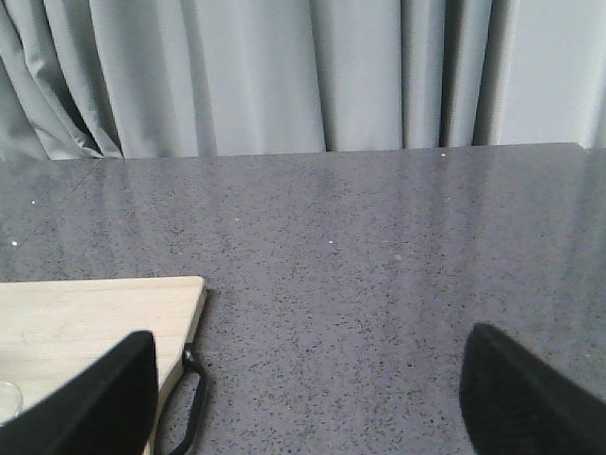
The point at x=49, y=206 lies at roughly 64.5 centimetres from the camera.
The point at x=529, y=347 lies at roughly 39.1 centimetres from the camera.
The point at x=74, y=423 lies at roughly 7.8 centimetres from the camera.
